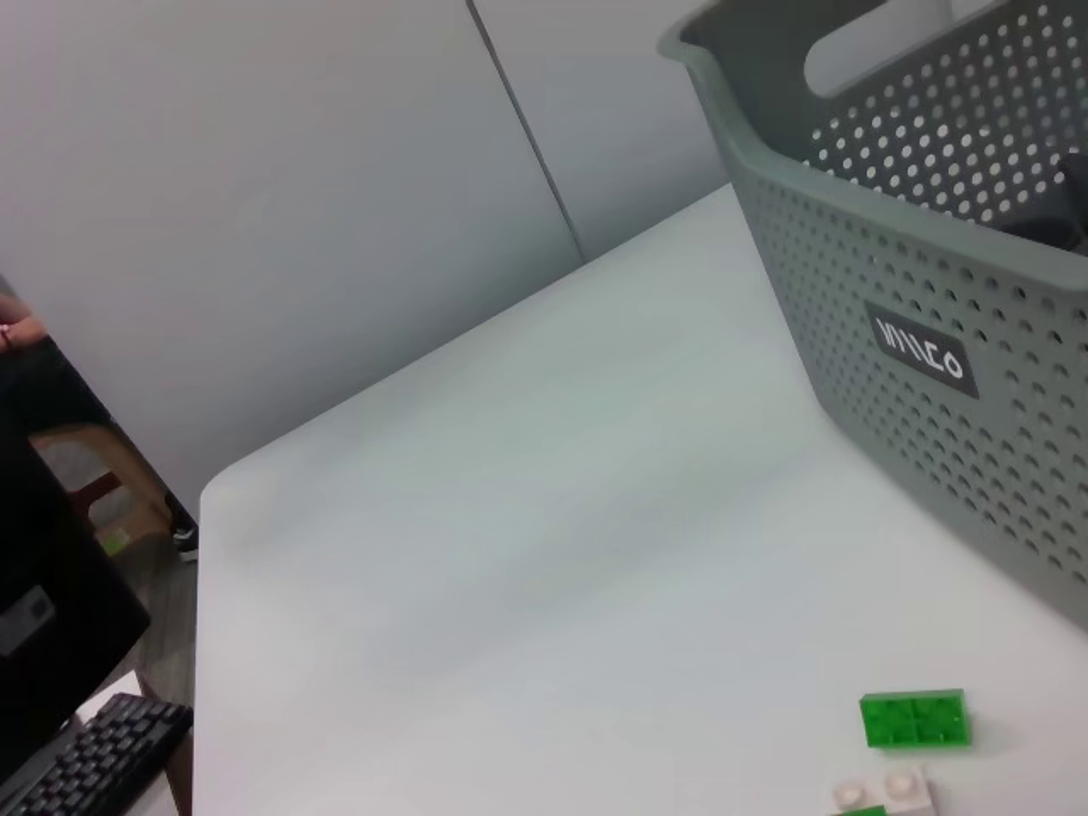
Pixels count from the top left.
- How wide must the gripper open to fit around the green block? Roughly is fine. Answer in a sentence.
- It's about 2 centimetres across.
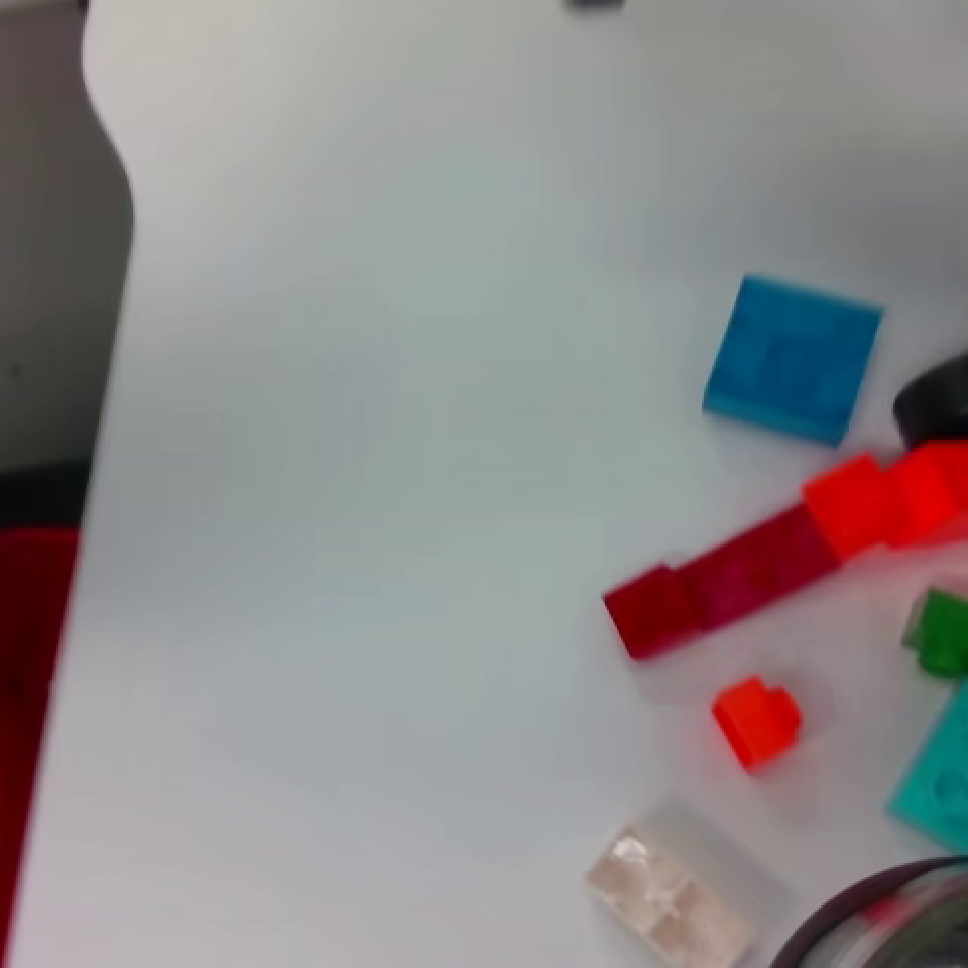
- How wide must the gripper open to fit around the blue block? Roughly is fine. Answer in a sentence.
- It's about 3 centimetres across.
